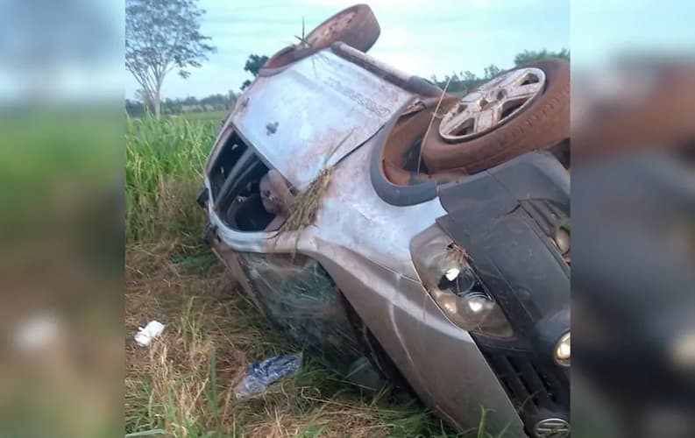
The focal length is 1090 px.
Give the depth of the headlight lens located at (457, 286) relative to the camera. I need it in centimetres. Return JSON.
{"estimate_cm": 400.0}
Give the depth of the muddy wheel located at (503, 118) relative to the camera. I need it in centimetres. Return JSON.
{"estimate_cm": 400.8}
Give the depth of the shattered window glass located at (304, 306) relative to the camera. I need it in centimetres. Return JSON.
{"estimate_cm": 446.8}
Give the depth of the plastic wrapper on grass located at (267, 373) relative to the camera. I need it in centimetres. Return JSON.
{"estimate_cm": 452.4}
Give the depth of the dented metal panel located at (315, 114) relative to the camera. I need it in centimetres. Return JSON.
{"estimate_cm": 445.1}
